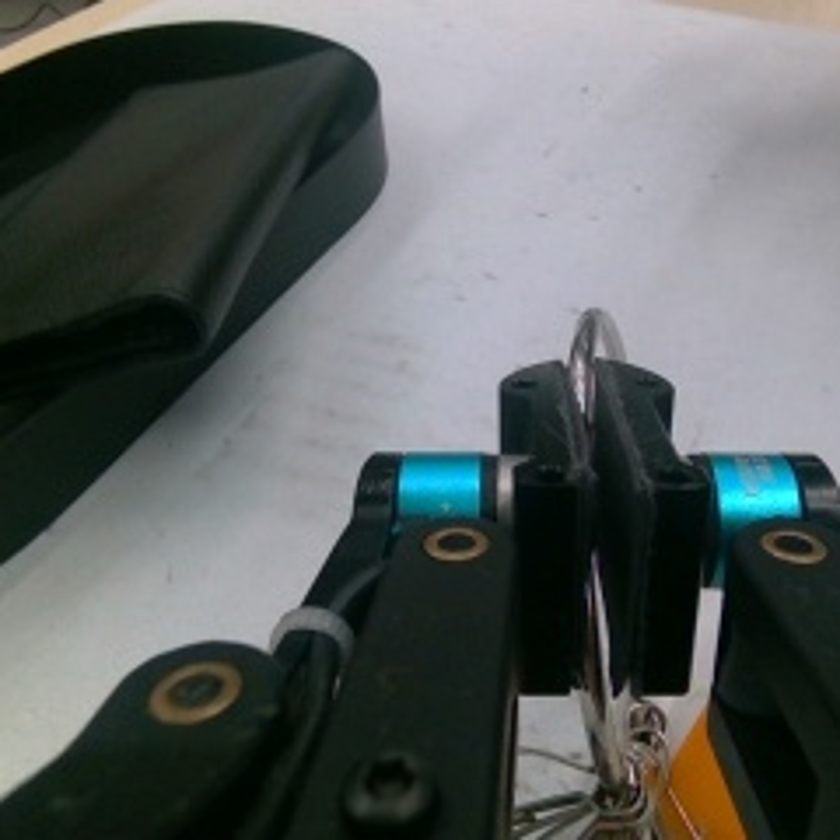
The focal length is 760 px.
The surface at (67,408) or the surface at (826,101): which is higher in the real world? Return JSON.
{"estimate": "surface at (67,408)"}

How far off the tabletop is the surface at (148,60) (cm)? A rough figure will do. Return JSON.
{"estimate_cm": 2}

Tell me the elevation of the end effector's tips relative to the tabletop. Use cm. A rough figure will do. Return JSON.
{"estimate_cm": 7}

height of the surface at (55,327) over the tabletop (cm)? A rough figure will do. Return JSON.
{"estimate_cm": 5}

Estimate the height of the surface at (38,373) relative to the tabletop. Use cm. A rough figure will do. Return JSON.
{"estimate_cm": 3}

